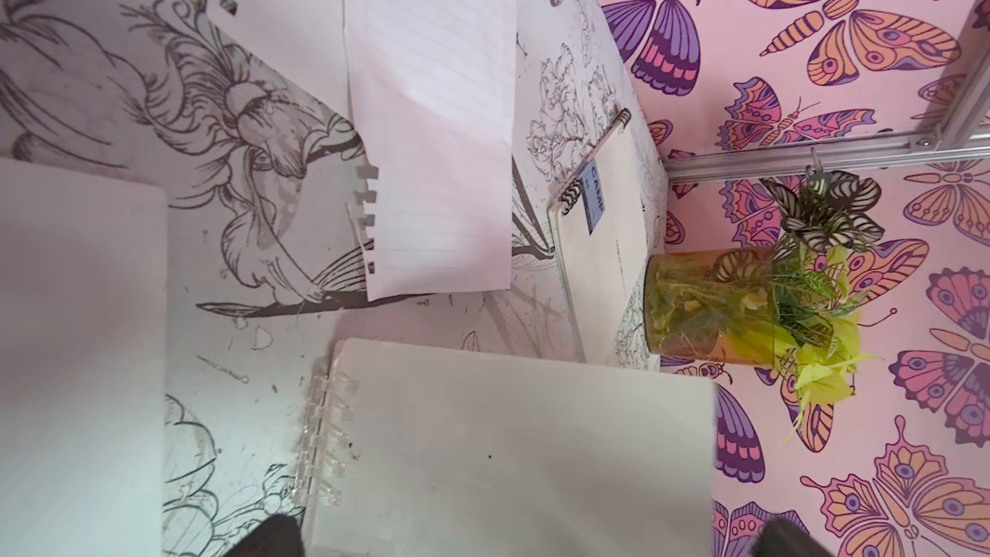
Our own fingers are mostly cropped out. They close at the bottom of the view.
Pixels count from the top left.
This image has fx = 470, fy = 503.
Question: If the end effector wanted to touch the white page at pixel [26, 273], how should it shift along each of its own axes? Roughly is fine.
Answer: In the gripper's frame, the offset from the fingertips to the white page at pixel [26, 273] is 12 cm to the left, 4 cm up and 4 cm forward.

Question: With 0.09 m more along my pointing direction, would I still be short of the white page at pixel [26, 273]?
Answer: No.

